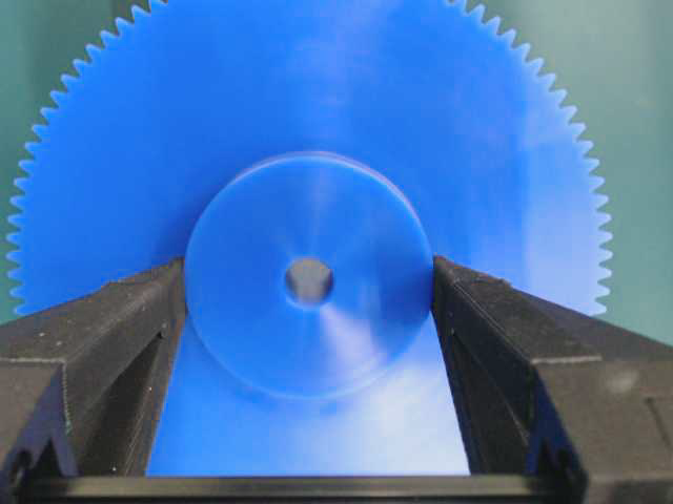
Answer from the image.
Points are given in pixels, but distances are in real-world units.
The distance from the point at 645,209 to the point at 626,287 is 3.0 centimetres.
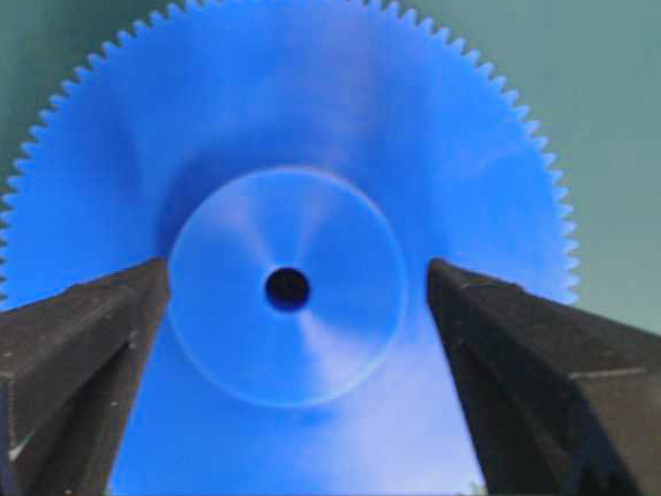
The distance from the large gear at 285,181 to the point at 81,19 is 7.4 centimetres.
